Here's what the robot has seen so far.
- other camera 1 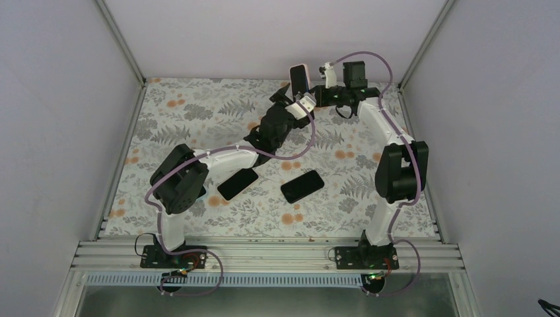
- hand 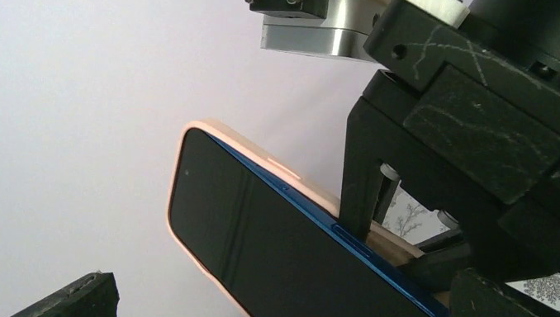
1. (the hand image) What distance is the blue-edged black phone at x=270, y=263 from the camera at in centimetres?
15 cm
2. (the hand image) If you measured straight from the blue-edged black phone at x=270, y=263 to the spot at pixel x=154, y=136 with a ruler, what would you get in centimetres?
27 cm
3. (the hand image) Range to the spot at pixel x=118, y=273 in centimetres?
39 cm
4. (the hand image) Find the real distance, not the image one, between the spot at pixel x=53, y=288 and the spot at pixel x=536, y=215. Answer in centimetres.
44 cm
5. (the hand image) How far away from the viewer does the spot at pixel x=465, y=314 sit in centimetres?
9 cm
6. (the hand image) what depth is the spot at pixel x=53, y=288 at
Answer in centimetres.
37 cm
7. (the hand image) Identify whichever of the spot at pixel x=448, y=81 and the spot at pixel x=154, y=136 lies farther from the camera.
The spot at pixel x=154, y=136
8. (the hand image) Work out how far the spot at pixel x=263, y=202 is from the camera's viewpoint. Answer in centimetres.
15 cm
